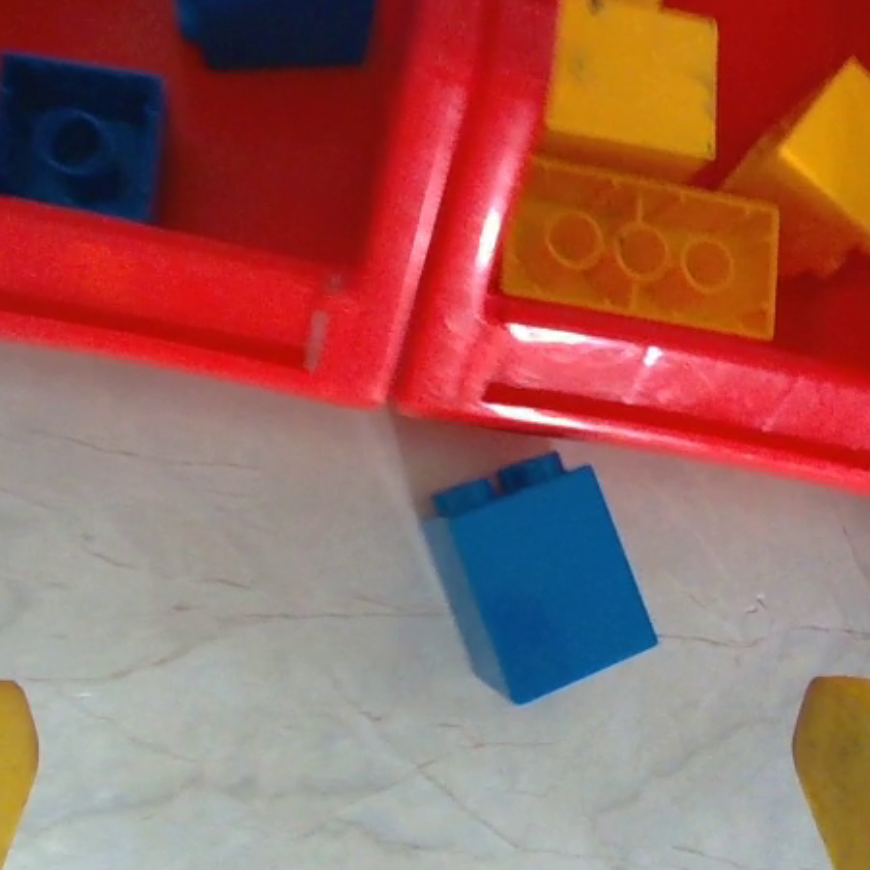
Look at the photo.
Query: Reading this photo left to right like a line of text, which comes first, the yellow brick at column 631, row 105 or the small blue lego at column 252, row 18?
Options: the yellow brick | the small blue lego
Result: the small blue lego
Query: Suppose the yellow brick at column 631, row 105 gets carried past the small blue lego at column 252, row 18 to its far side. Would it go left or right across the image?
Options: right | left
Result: left
